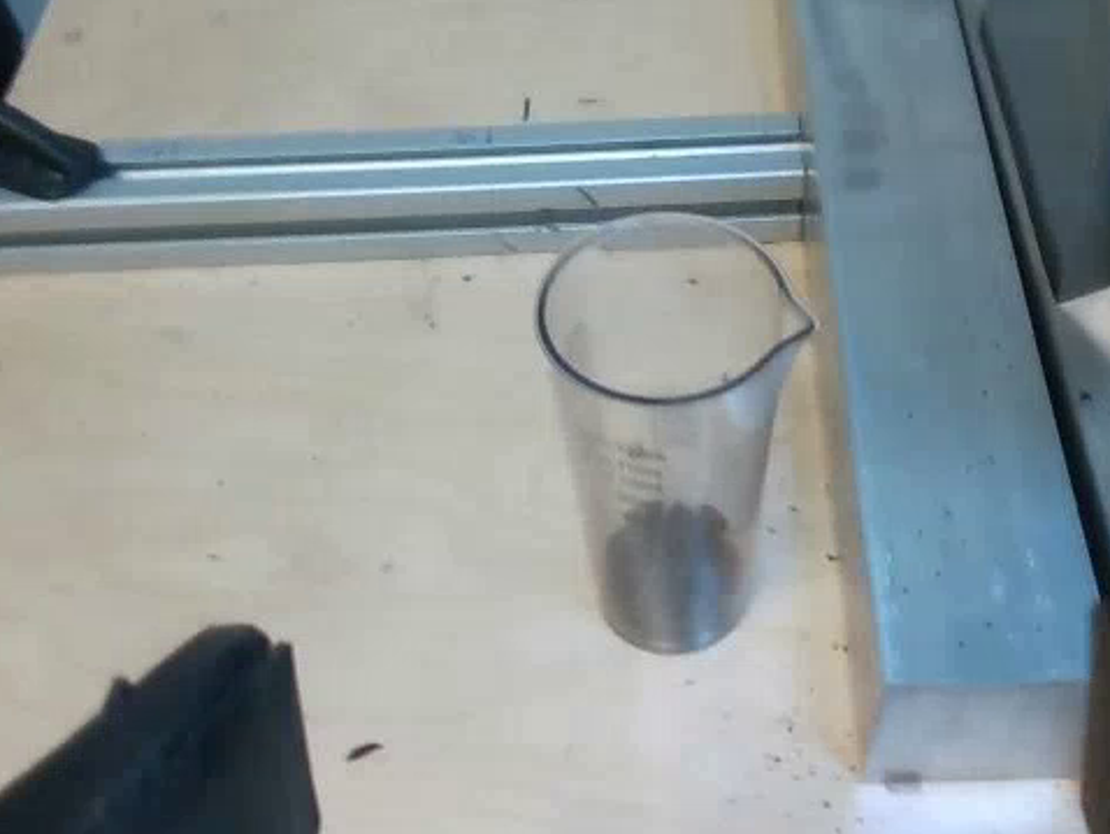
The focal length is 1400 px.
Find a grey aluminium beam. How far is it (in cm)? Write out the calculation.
Location: (460, 191)
Edge pixels: (350, 135), (355, 256)
Apparent size = sqrt((355 - 350)^2 + (256 - 135)^2) = 121 px
Real size: about 3.8 cm
Distance = focal length * real size / apparent size = 1400 * 3.8 / 121 = 44.0 cm
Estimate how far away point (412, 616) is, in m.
0.37
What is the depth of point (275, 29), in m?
0.52
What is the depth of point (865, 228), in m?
0.39
